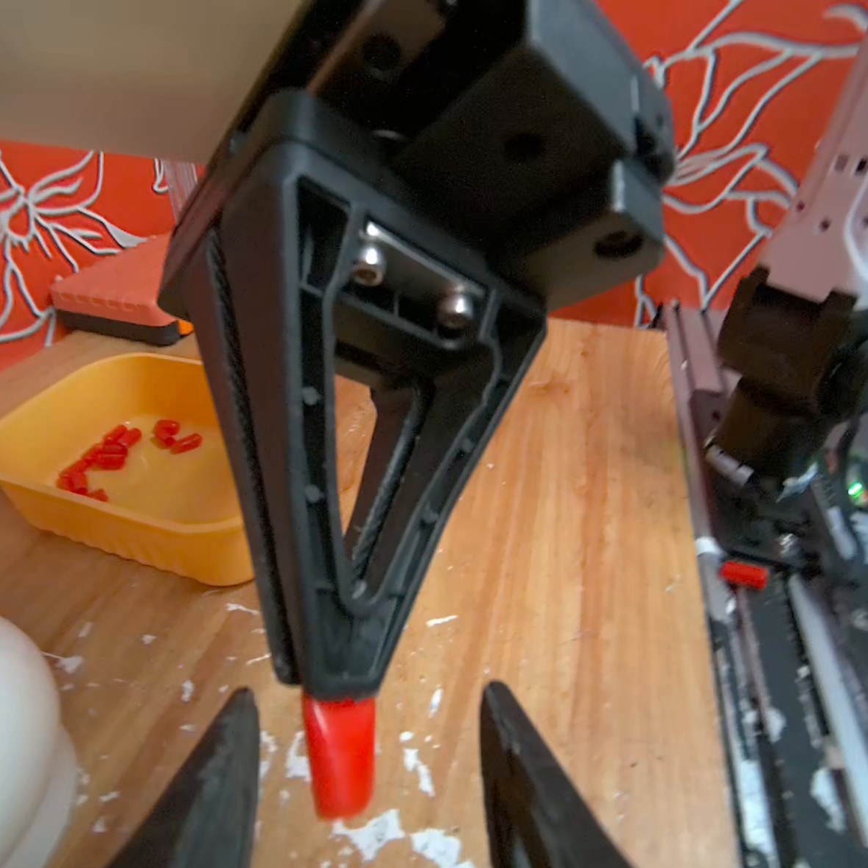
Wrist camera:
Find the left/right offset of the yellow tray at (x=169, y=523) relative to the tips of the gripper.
11.3 cm left, more or less.

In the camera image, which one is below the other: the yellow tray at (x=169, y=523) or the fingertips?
The fingertips appear below the yellow tray at (x=169, y=523) in the camera image.

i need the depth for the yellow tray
Maybe 29.1 cm.

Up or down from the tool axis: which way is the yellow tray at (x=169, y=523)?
You'd move down.

